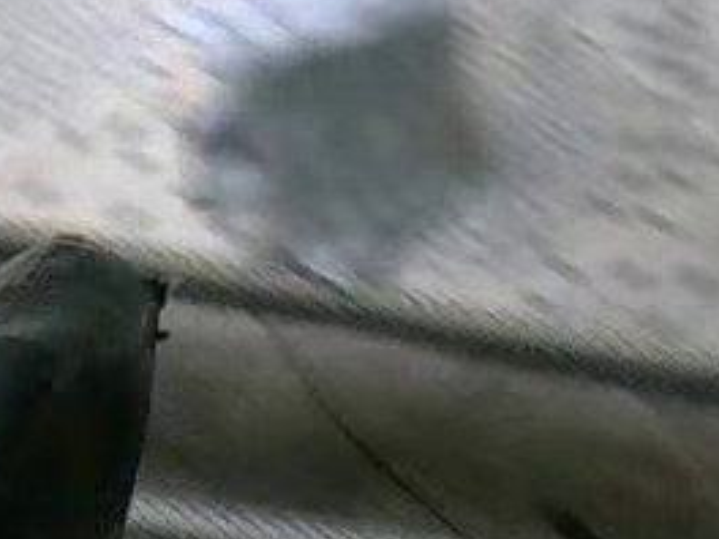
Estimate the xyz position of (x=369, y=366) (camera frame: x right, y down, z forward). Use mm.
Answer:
(2, 24, 278)

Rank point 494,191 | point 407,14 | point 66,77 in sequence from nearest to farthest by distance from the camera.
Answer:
point 407,14 < point 494,191 < point 66,77

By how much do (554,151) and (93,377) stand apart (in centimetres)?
24.6

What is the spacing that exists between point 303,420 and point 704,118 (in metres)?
0.144

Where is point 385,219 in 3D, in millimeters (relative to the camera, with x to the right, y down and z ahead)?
(7, -13, 291)

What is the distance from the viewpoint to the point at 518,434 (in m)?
0.274

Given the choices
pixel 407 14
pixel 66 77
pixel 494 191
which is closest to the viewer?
pixel 407 14

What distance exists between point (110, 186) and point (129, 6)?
0.278 ft

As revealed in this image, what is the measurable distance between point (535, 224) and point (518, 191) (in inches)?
0.51

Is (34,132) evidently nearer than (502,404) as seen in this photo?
No

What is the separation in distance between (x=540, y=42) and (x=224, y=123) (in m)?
0.127

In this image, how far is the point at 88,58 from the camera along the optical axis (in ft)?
1.145

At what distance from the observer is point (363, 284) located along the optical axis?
0.924ft

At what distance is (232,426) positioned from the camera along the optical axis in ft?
0.961

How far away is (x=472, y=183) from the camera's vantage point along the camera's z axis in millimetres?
305

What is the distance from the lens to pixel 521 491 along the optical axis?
281mm

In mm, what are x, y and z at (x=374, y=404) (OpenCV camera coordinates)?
(4, 34, 280)

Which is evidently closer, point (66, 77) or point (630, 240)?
point (630, 240)

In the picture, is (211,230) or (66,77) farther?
(66,77)

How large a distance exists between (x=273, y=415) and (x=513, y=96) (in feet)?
0.389

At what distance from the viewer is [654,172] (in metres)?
0.305

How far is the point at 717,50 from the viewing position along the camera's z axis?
1.114 ft

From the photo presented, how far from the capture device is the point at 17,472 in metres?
0.068
